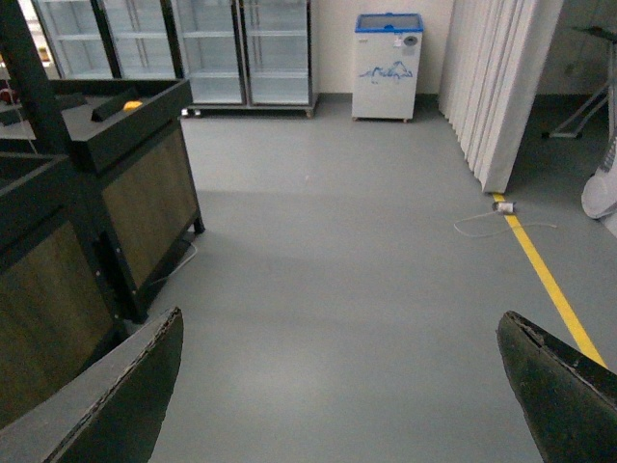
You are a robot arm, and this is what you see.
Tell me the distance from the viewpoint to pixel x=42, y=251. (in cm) ~92.4 cm.
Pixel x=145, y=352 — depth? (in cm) ~7.9 cm.
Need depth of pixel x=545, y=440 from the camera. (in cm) ~8.3 cm.
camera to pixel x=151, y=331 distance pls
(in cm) ~8.6 cm.
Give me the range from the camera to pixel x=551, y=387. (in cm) ~8.1 cm.
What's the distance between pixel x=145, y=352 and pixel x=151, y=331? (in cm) ~0.7 cm.
